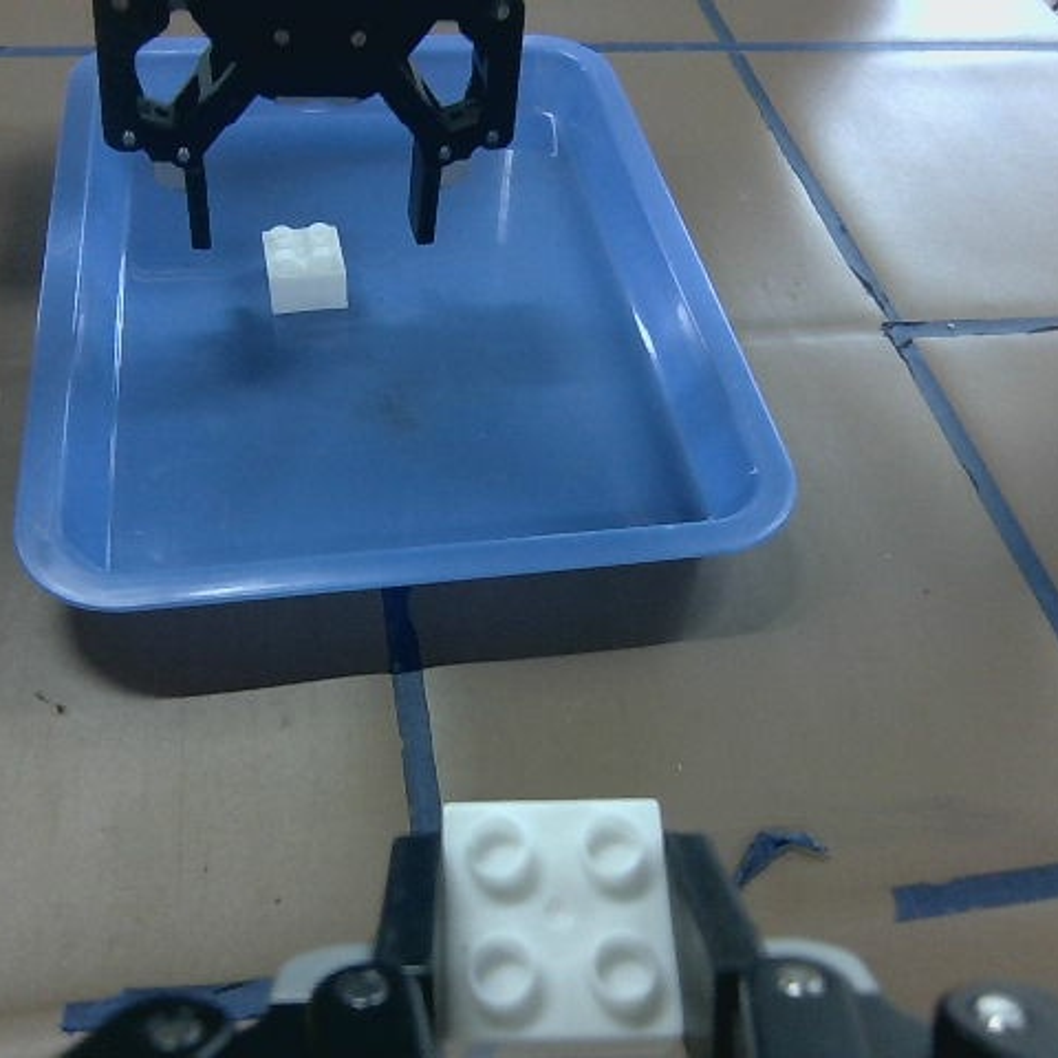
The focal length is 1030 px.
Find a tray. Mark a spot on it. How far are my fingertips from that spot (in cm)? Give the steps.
Where the fingertips would meet: pixel (551, 898), depth ≈ 16.0 cm
Tray: pixel (527, 397), depth ≈ 41.8 cm
Forward = object depth - fingertip depth = 41.8 - 16.0 = 25.8 cm
Right of the fingertips ≈ 0.9 cm
Down from the fingertips ≈ -11.1 cm
Straight-line distance = √(forward² + right² + down²) = √(25.8² + 0.9² + (-11.1)²) = 28.1 cm
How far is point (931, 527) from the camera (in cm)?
39.2
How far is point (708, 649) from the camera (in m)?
0.352
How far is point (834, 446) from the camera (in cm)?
41.4
